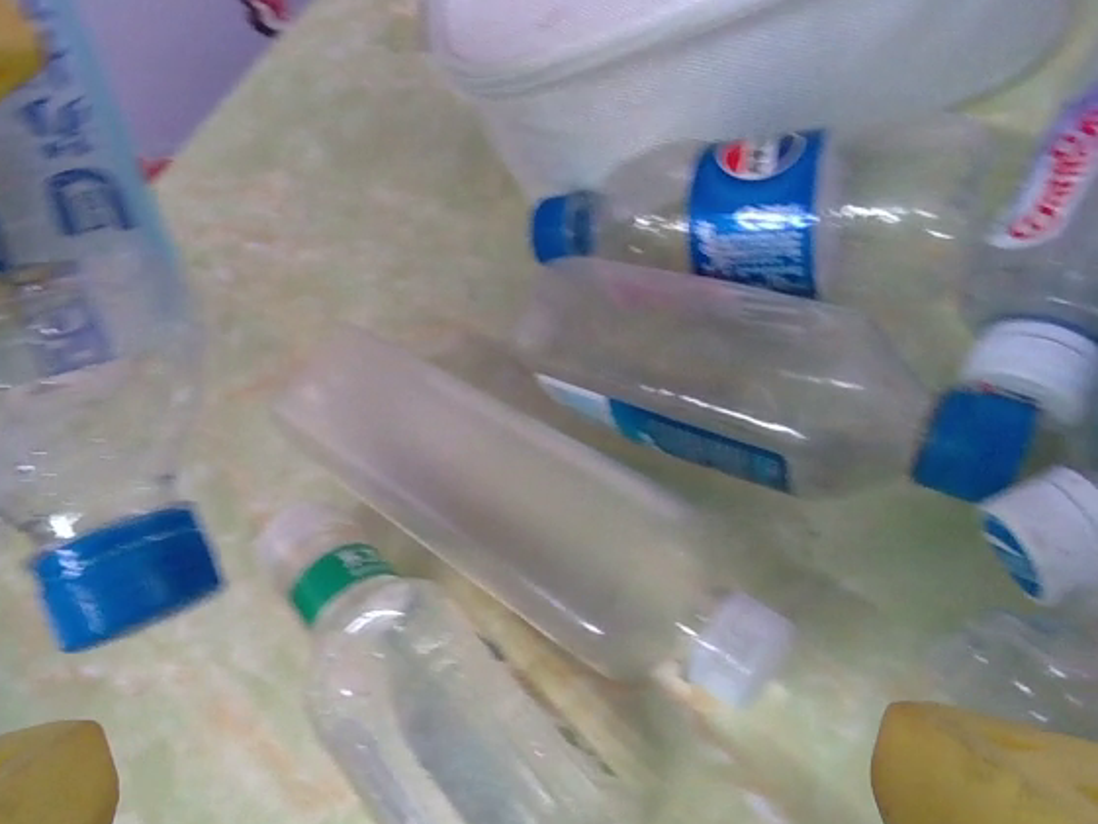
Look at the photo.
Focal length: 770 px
Where should a robot be, left or right of the cap seen at x=134, y=572, to push it away from the side edge of the picture it's nearest?
[1] left
[2] right
[1]
Does the left half of the photo contain less or more of the blue-labelled bottle seen at x=26, y=337 than the right half?
[1] less
[2] more
[2]
